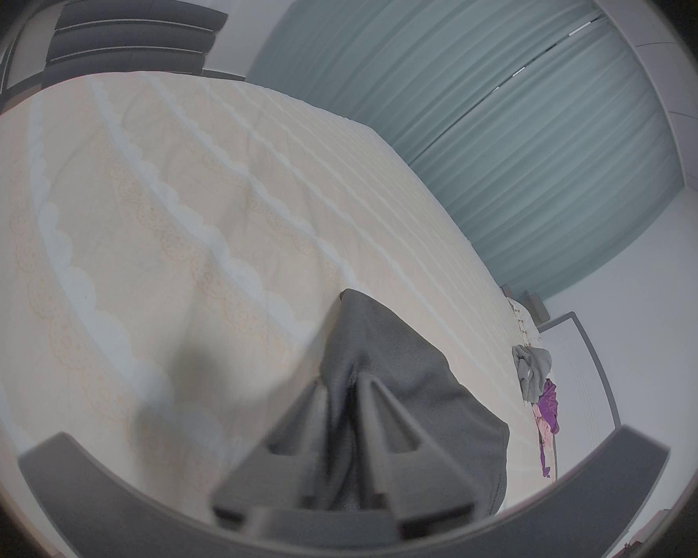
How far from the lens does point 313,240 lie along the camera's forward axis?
0.17 metres

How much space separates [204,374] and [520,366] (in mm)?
828

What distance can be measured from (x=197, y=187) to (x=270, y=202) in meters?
0.06

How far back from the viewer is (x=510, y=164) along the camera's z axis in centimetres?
103.9

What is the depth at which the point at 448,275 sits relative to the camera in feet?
1.37

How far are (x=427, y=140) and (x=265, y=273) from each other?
1505 mm

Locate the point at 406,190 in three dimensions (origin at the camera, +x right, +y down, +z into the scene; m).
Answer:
(0.179, -0.274, 0.585)

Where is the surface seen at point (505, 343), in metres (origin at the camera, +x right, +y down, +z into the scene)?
(0.512, 0.214, 0.550)

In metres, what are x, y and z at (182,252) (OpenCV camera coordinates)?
(-0.093, -0.015, 0.093)

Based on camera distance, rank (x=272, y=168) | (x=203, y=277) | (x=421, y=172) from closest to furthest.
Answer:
1. (x=203, y=277)
2. (x=272, y=168)
3. (x=421, y=172)

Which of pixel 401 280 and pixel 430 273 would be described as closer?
pixel 401 280

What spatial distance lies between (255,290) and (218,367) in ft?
0.16

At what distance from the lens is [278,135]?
238mm

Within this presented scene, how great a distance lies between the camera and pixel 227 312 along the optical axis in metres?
0.10

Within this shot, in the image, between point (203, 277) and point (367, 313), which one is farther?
point (367, 313)

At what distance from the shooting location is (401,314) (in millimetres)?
214

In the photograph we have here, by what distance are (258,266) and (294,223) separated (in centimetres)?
6.2

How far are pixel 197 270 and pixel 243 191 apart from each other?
0.08 m

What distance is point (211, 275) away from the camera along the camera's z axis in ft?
0.33

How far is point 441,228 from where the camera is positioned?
2.110 feet

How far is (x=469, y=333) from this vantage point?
0.34 meters

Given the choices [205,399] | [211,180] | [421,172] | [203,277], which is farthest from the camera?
[421,172]

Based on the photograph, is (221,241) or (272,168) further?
(272,168)
